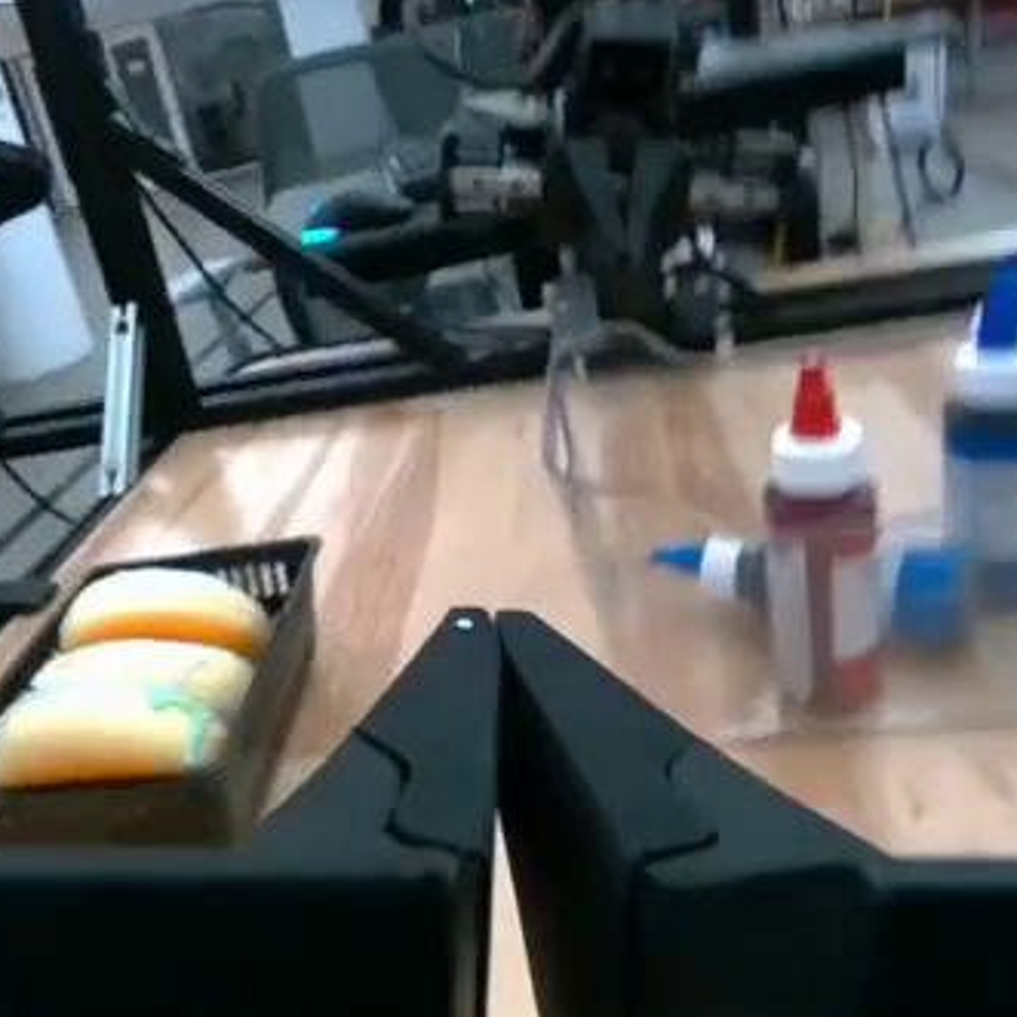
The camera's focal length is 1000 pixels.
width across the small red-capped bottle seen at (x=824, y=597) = 3 centimetres.
